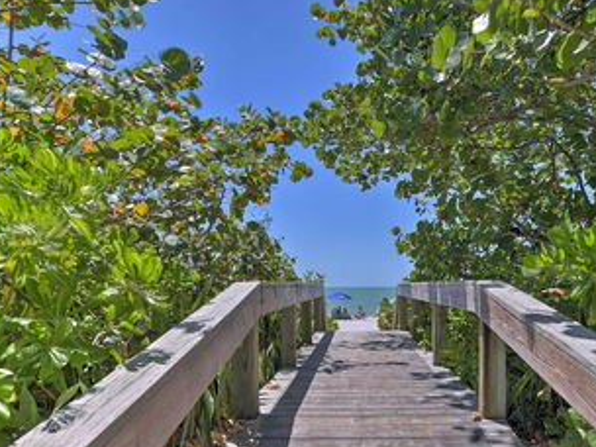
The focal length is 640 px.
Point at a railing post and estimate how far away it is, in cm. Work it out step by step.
Position in the image: (493, 375)
Edges: (481, 320), (493, 418)
Apparent size = sqrt((493 - 481)**2 + (418 - 320)**2) = 99 px
Real size ~ 61.9 cm
Depth = focal length * real size / apparent size = 640 * 61.9 / 99 = 400.2 cm
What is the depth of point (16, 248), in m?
2.009
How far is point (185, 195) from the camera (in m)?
4.403
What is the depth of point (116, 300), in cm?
235.2
